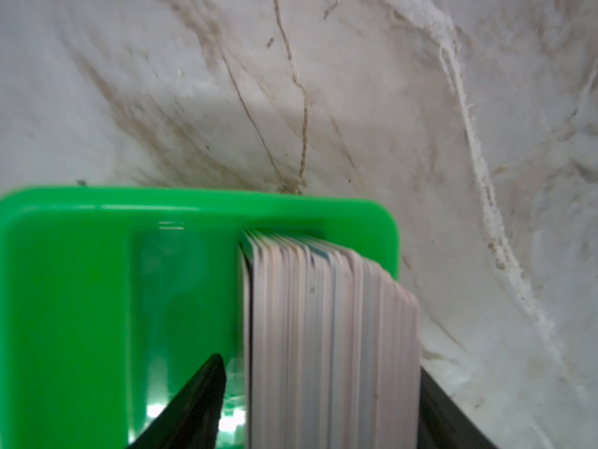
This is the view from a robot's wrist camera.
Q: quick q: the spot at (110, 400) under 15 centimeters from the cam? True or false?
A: true
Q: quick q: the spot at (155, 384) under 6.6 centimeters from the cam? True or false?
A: false
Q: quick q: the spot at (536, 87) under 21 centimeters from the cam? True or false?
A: true
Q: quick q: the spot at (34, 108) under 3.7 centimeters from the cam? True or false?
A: false
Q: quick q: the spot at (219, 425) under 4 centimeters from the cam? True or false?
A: false
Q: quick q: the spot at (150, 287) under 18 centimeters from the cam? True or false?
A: true
